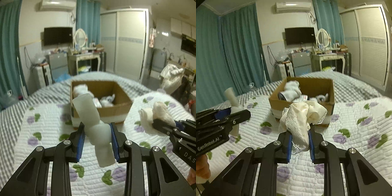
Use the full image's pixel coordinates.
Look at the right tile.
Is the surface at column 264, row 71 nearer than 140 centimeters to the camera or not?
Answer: no
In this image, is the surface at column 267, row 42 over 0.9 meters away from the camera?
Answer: yes
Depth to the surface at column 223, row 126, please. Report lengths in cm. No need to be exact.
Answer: I'd say 9 centimeters.
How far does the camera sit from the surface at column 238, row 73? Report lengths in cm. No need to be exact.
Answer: Somewhere near 186 centimeters.
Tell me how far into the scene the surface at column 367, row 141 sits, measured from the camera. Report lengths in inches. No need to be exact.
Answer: Estimated at 7 inches.
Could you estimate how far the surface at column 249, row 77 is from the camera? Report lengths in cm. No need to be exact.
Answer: About 199 centimeters from the camera.
